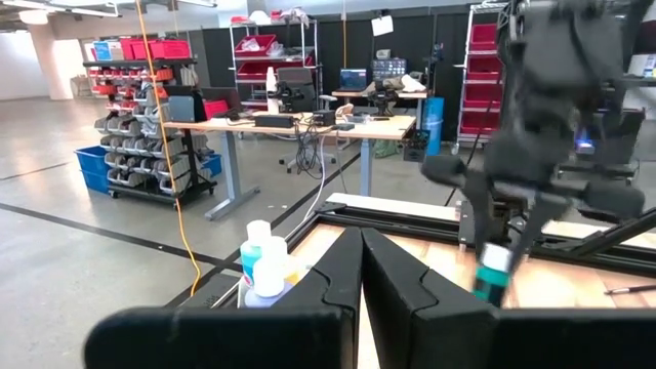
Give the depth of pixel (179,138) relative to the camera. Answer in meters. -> 2.8 metres
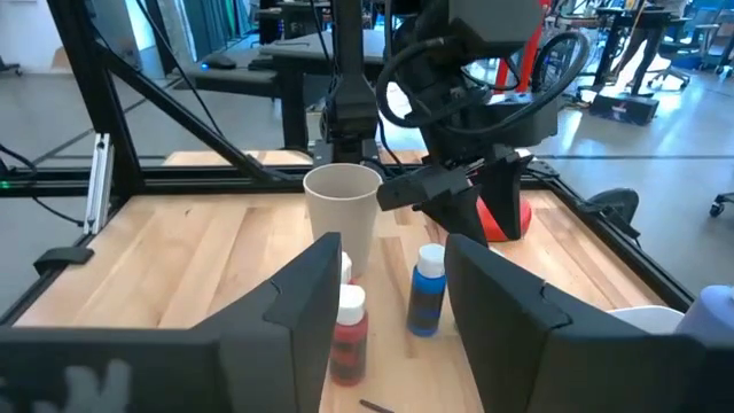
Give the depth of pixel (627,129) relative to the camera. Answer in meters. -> 3.5 metres
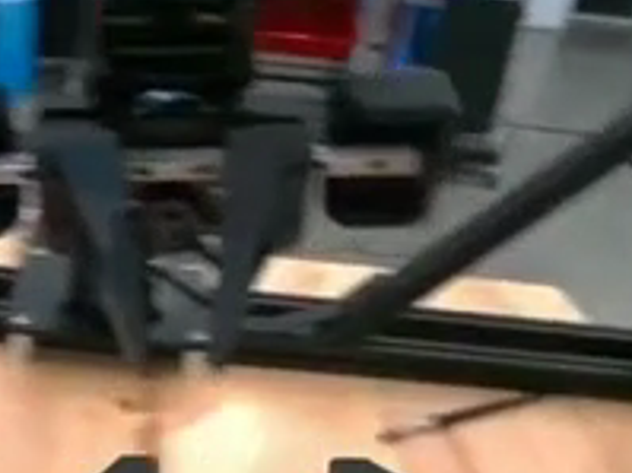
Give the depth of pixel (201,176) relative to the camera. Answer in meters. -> 0.4 metres
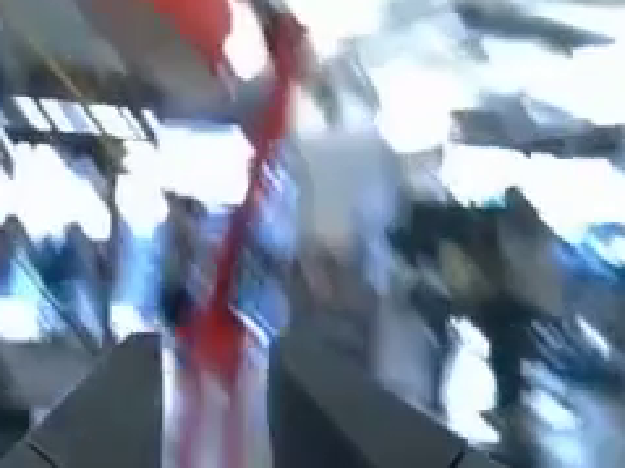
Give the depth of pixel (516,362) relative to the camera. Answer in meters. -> 5.0 metres
